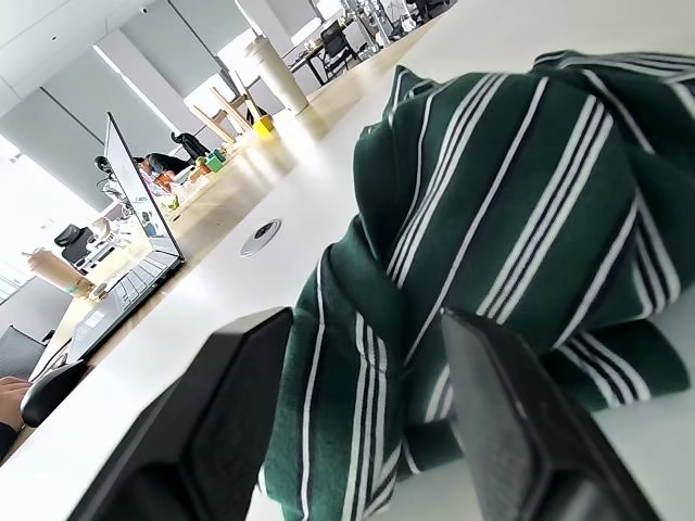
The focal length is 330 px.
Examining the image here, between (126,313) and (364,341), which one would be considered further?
(126,313)

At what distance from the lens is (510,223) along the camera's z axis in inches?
4.20

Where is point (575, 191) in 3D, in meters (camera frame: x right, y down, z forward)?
(0.067, -0.028, 0.100)

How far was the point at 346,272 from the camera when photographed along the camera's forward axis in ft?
0.397

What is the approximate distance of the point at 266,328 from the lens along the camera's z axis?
82mm

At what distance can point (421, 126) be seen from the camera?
12.5cm

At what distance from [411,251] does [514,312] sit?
0.039 m

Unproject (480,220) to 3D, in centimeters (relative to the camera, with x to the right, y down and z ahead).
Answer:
(4.2, -2.1, 11.0)

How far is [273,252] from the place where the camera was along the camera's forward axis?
0.329m

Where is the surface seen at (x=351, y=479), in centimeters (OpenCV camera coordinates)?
(-0.1, 6.2, 10.4)

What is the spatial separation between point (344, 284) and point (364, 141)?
0.194 feet

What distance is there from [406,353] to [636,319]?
0.236 feet

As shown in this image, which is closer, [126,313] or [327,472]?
[327,472]

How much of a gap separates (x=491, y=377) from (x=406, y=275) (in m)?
0.057

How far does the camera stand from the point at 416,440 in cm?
11.2

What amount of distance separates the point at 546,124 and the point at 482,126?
0.019 m

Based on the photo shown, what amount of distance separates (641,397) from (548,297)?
3.8cm

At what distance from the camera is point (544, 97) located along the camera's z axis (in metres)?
0.106

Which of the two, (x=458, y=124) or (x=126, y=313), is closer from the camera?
(x=458, y=124)

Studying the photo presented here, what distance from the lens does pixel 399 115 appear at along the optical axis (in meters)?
0.128

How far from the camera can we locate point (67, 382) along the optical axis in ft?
1.597
